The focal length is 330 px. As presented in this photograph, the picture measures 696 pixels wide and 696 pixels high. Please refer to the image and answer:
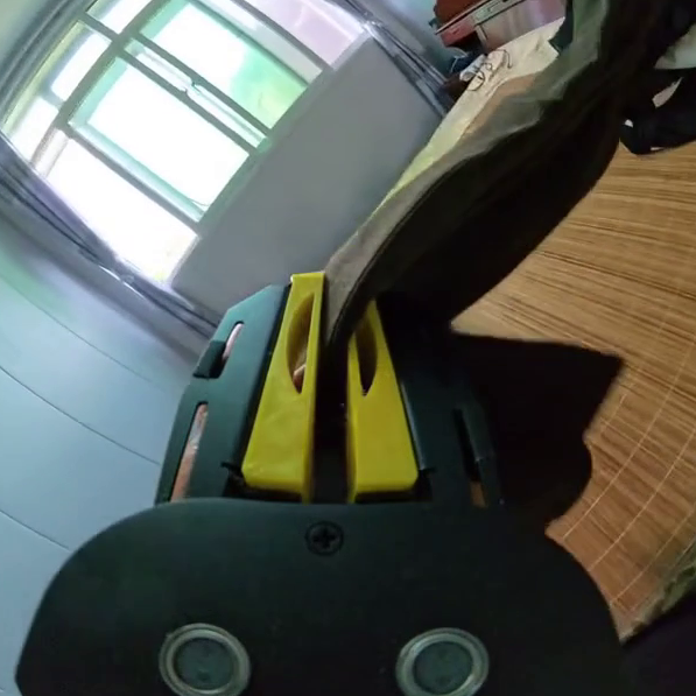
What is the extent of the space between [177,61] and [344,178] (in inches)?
66.08

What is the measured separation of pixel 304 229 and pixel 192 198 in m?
0.93

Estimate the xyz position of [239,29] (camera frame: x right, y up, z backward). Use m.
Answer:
(-0.830, 2.454, -1.671)

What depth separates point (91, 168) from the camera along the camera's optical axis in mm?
1787

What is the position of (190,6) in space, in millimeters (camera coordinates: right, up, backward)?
(-1230, 2634, -1440)

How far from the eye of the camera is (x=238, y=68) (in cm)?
182.6

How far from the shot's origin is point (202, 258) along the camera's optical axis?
231.6 centimetres

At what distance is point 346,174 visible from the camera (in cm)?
232.1

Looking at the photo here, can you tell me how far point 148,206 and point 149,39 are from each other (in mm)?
1423

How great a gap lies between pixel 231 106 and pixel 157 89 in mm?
629

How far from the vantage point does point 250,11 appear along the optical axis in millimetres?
1599

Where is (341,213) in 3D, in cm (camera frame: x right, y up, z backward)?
(-4.5, 104.4, -242.9)

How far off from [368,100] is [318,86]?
42.7 centimetres

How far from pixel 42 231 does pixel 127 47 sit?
5.374 feet

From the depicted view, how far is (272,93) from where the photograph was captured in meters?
2.00

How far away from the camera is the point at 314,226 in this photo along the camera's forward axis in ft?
7.94

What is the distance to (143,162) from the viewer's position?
6.357 feet

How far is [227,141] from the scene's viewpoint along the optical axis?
2066mm
